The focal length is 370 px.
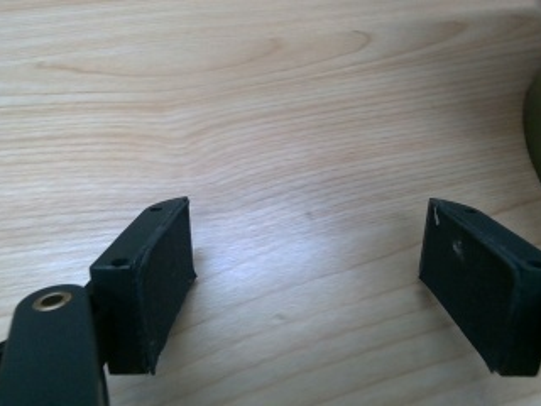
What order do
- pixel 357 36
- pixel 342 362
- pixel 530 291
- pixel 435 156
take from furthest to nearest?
pixel 357 36, pixel 435 156, pixel 342 362, pixel 530 291

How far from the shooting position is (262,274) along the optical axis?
107 mm

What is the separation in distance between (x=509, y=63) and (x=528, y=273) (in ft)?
0.466

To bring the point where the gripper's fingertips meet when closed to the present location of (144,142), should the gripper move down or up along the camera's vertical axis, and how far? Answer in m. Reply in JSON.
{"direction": "up", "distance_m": 0.029}

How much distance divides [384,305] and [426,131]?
72mm

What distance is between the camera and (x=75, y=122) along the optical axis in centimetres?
13.0

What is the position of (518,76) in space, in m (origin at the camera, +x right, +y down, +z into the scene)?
(0.109, -0.056, 0.160)

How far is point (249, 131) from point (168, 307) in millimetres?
76

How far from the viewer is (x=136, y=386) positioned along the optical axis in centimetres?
9.1

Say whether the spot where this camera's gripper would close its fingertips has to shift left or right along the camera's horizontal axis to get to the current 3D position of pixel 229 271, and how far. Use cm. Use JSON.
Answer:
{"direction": "left", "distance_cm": 2.2}

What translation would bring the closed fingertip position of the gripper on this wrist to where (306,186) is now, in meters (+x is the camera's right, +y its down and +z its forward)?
(0.002, -0.013, 0.010)

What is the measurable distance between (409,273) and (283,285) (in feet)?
0.127

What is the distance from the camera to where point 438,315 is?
10.5cm

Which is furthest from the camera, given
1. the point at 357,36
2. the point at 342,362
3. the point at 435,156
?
the point at 357,36

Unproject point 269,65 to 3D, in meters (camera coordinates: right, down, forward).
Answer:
(0.000, -0.057, 0.152)

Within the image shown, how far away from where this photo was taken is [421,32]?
17.1cm

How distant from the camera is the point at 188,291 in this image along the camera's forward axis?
103 millimetres

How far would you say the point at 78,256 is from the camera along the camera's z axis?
10.6cm

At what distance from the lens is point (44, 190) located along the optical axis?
11.6 centimetres

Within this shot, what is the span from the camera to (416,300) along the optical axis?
10.6cm

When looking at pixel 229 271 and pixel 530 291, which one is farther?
pixel 229 271

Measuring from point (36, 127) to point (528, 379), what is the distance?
0.170 m

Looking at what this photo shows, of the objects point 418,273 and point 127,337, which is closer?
point 127,337

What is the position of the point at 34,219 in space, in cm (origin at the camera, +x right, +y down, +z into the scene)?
(-7.2, 0.5, 11.1)

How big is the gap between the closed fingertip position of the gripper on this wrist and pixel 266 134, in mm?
40

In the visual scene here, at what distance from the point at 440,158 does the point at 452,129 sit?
0.016 m
